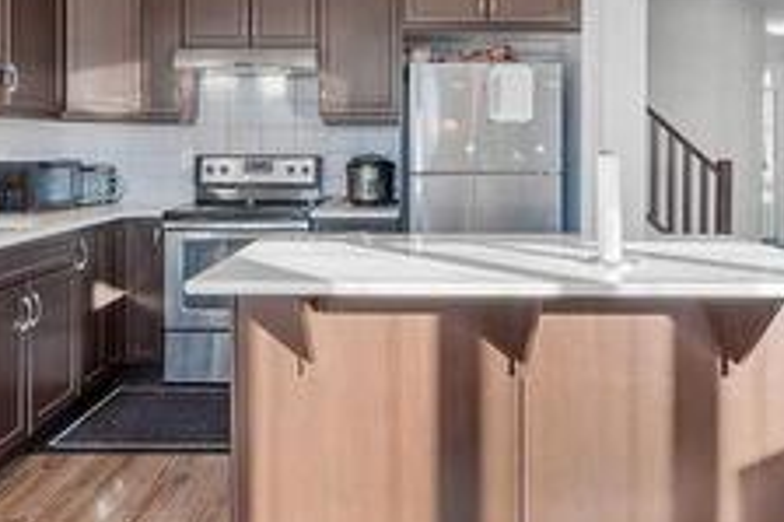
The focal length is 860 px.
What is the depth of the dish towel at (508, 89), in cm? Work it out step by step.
Endpoints: (511, 62), (511, 124)
True size ~ 31.0 cm
Size in pixels = 124 - 62 = 62 px
Distance = focal length * true size / size in pixels = 860 * 31.0 / 62 = 430.0 cm
